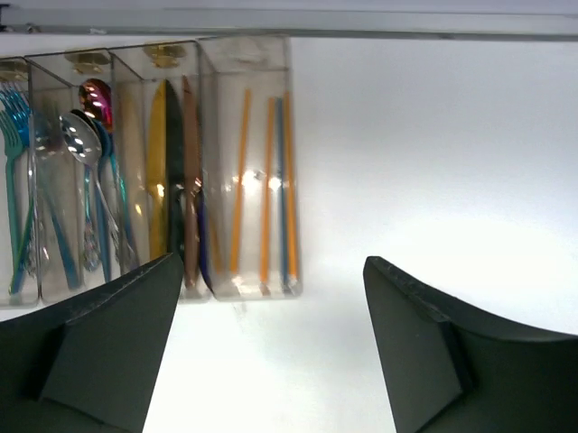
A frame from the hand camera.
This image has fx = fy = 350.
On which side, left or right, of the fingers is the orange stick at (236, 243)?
left
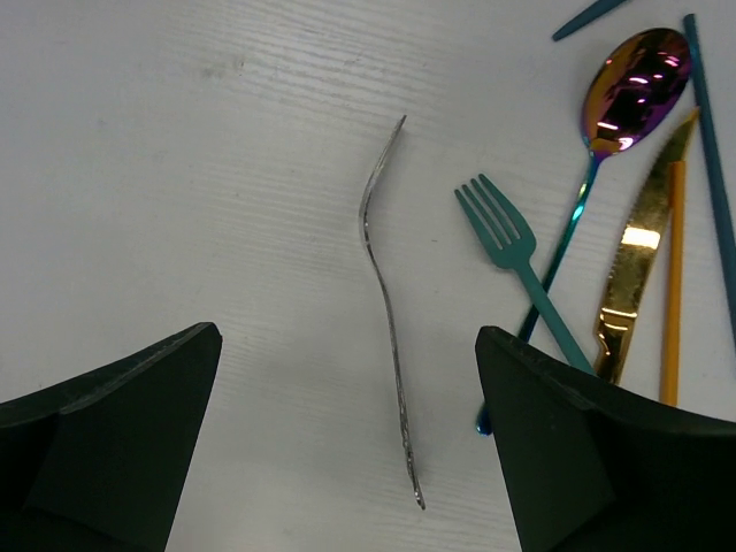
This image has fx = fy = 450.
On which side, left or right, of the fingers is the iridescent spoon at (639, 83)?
right
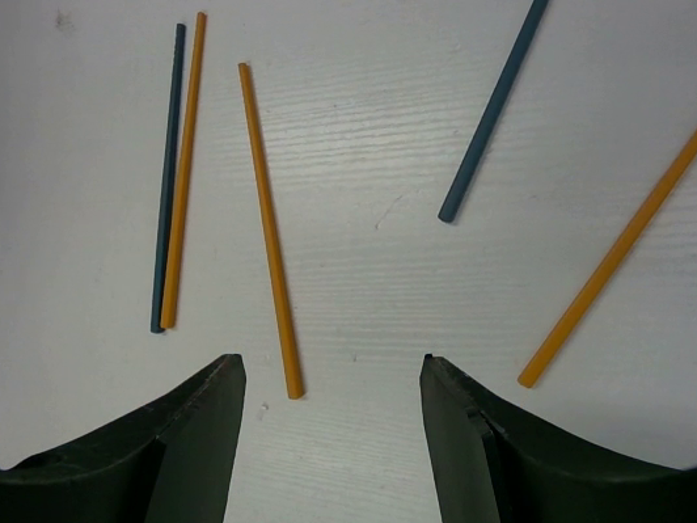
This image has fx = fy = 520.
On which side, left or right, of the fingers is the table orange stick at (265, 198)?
left
